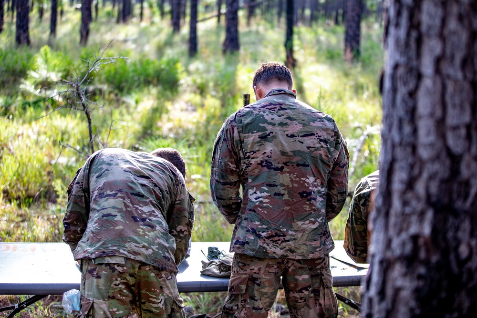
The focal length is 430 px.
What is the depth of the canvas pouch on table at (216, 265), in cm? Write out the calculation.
Edge pixels: (201, 261), (232, 261)
True size ~ 25.8 cm
Size in pixels = 232 - 201 = 31 px
Depth = focal length * true size / size in pixels = 430 * 25.8 / 31 = 357.9 cm
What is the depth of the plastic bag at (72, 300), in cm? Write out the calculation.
Edge pixels: (70, 289), (70, 314)
True size ~ 14.0 cm
Size in pixels = 314 - 289 = 25 px
Depth = focal length * true size / size in pixels = 430 * 14.0 / 25 = 240.8 cm
